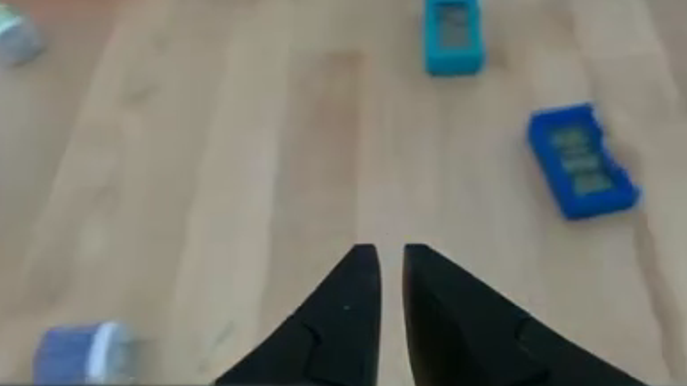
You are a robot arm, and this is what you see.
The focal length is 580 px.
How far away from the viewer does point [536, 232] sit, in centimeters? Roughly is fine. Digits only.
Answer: 30
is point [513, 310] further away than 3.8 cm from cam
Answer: Yes
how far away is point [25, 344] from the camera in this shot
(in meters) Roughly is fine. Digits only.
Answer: 0.30
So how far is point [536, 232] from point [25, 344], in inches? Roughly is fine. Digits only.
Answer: 11
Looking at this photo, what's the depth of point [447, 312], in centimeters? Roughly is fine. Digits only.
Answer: 8
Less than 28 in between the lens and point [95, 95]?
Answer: Yes
